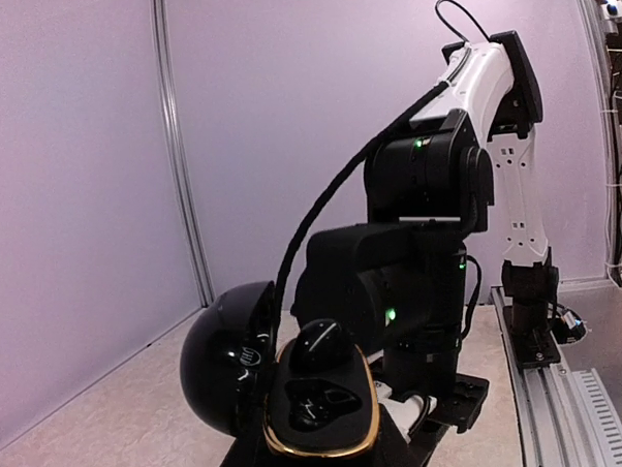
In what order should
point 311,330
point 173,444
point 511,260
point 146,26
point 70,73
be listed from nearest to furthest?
1. point 311,330
2. point 173,444
3. point 511,260
4. point 70,73
5. point 146,26

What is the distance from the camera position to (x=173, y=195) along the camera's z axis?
0.910 m

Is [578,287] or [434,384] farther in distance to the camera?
[578,287]

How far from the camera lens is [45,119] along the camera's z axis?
1.819ft

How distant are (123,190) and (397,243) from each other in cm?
73.7

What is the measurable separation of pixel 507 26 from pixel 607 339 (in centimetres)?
61.6

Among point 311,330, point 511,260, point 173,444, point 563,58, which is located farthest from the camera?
point 563,58

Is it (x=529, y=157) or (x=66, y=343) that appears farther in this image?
(x=66, y=343)

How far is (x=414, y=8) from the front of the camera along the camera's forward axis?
2.127 ft

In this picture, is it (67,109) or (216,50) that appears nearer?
(67,109)

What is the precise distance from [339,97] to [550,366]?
650 millimetres

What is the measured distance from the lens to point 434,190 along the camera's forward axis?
213 millimetres

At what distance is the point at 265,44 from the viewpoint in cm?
77.6

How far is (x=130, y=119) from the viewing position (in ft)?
2.534

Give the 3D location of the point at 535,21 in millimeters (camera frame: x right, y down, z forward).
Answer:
(460, -438, 561)

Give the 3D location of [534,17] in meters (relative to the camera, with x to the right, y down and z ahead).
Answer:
(0.459, -0.448, 0.560)

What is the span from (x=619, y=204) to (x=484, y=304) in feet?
1.242

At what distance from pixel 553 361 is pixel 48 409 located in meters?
0.853

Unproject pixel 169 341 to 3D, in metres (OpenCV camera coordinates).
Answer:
(-0.310, 0.236, 0.738)

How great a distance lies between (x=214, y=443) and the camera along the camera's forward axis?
1.341 ft

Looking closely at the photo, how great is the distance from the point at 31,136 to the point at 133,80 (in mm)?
329

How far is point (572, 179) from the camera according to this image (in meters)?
0.617

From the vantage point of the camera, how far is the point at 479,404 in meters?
0.222
